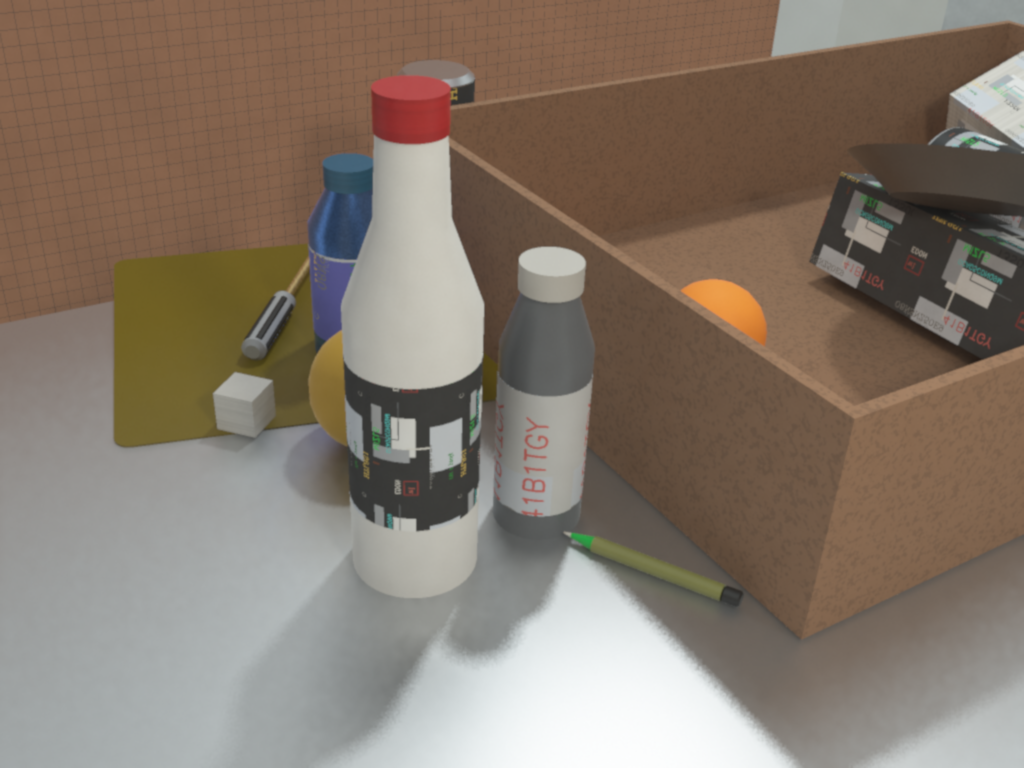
How far does the bottle at 543,398 sit from the pen at 661,569? Roughly is fine.
Answer: 10 cm
Let me know the depth of the point at 704,547. Roughly is fine.
Answer: 56 cm
Estimate how far from the lens the point at 931,147 is. Roughly is fine.
Answer: 64 cm
What's the range from the camera to the cube at 244,404? Roughly is fine.
Answer: 62 cm
Depth to the point at 373,489, please. Roughly is fine.
Answer: 50 cm
Give me the depth of the bottle at 543,398. Roughly is fine.
Answer: 52 cm
Need the farther of the point at 934,211 and the pen at 661,569 from the camera.
Answer: the point at 934,211
The point at 704,547 from the cube at 244,404, distance? Roughly is fine.
Answer: 26 cm
